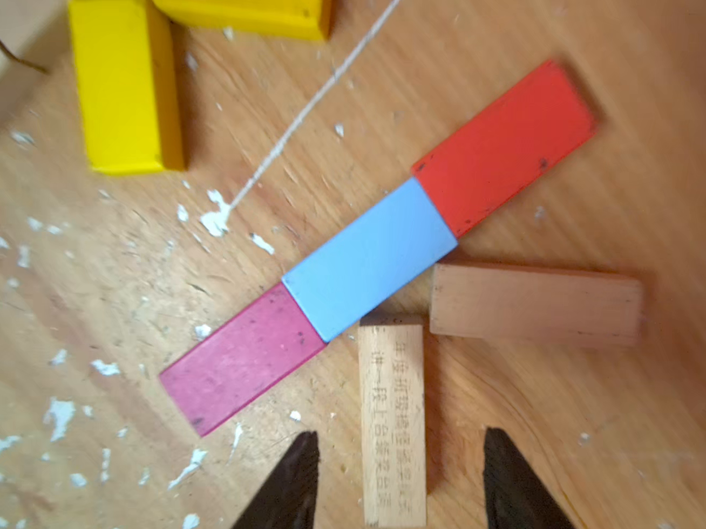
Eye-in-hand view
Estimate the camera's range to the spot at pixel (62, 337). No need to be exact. about 18 cm
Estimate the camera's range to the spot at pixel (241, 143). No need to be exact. about 15 cm
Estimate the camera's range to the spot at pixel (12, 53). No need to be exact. about 15 cm
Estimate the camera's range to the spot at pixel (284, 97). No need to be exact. about 15 cm
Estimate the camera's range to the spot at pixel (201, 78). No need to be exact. about 15 cm
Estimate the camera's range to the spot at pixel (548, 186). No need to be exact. about 13 cm
